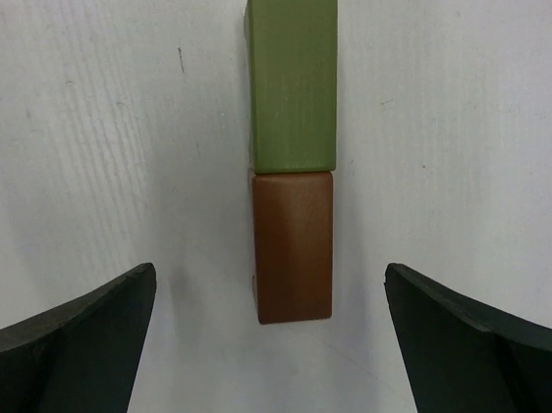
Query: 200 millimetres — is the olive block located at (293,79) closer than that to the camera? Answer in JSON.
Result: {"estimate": true}
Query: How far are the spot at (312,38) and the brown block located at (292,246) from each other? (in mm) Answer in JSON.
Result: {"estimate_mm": 72}
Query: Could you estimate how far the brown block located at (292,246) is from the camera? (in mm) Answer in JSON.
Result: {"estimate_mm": 142}
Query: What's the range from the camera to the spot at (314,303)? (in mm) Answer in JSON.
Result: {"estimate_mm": 149}
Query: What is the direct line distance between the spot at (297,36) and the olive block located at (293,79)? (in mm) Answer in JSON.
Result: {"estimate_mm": 14}
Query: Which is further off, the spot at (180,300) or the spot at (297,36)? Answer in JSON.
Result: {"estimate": "spot at (180,300)"}
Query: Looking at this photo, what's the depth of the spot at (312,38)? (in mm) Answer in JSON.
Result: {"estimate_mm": 129}
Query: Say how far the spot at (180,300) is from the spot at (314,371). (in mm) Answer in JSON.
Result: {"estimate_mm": 75}
